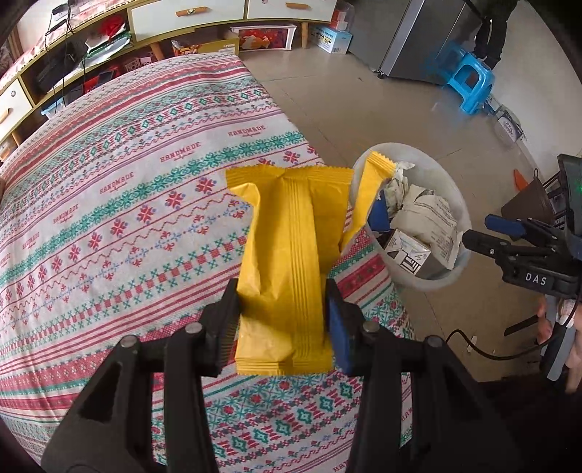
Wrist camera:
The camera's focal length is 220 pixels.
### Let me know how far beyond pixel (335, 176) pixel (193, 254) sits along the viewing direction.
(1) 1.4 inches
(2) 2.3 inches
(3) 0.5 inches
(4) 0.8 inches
(1)

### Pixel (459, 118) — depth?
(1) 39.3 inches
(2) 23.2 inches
(1)

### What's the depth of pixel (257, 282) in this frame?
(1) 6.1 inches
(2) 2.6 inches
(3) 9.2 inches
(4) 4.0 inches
(4)

